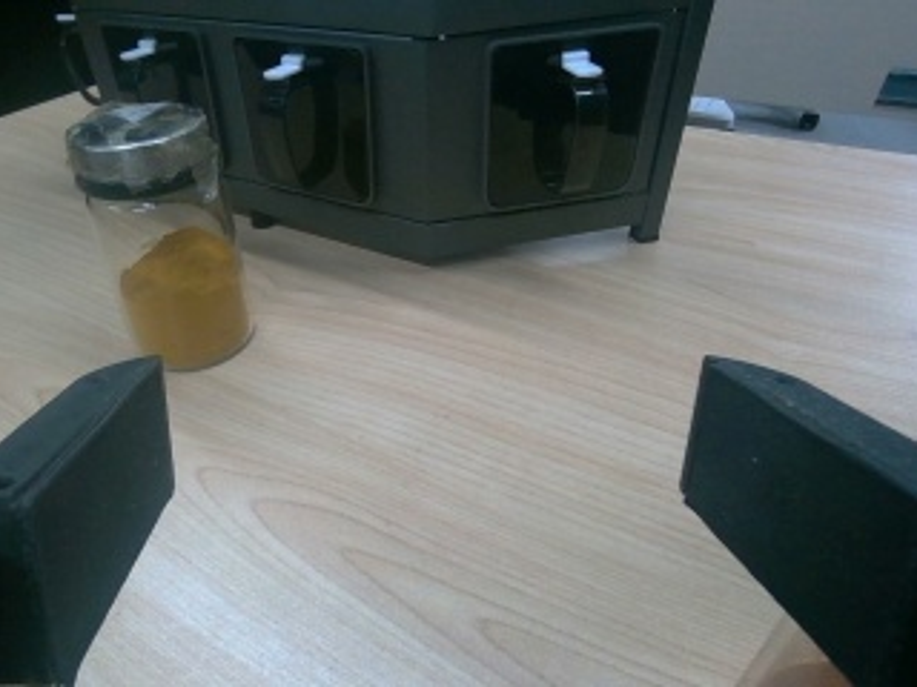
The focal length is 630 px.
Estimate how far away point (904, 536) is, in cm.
6.2
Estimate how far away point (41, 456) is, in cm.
6.9
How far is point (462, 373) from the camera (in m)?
0.281
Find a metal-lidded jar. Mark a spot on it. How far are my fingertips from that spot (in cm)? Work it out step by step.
Where the fingertips would meet: pixel (420, 392), depth ≈ 11.2 cm
Metal-lidded jar: pixel (141, 147), depth ≈ 22.9 cm
Ahead = object depth - fingertip depth = 22.9 - 11.2 = 11.7 cm
Right of the fingertips ≈ -9.3 cm
Down from the fingertips ≈ -8.2 cm
Straight-line distance = √(ahead² + right² + down²) = √(11.7² + (-9.3)² + (-8.2)²) = 17.0 cm
